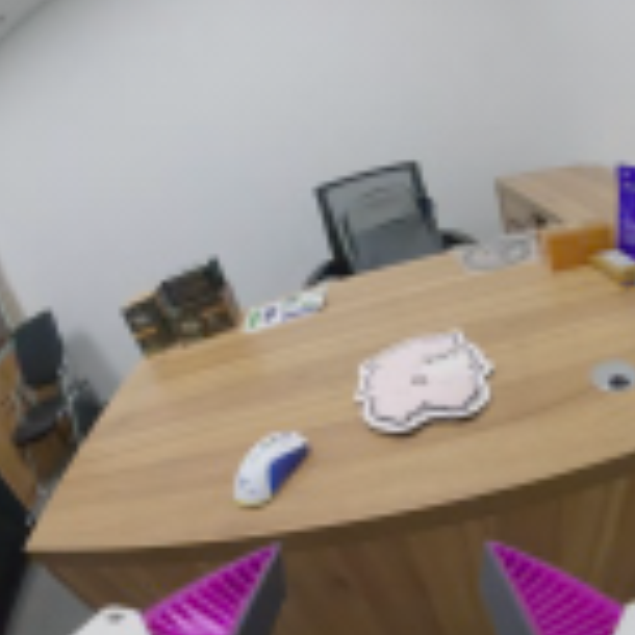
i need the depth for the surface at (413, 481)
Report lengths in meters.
About 0.474 m

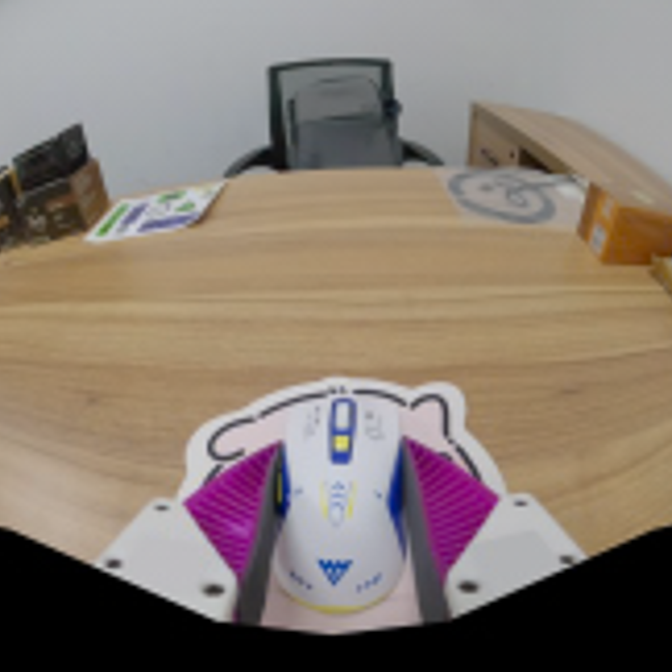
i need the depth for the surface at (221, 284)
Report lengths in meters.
About 0.332 m

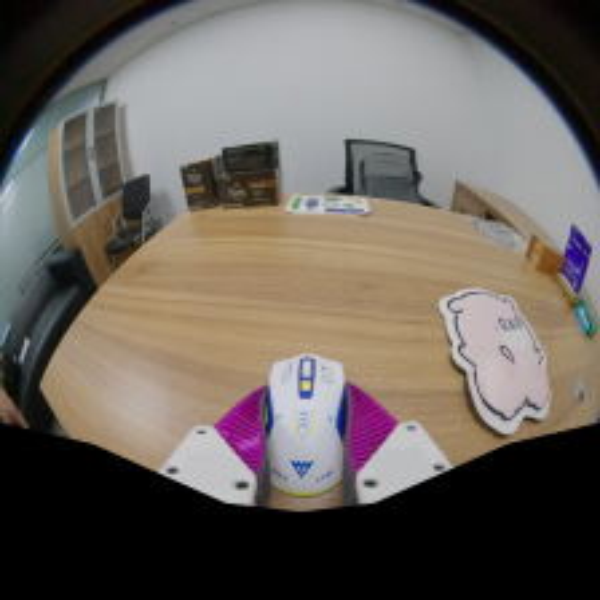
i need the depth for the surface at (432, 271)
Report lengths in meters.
About 0.333 m

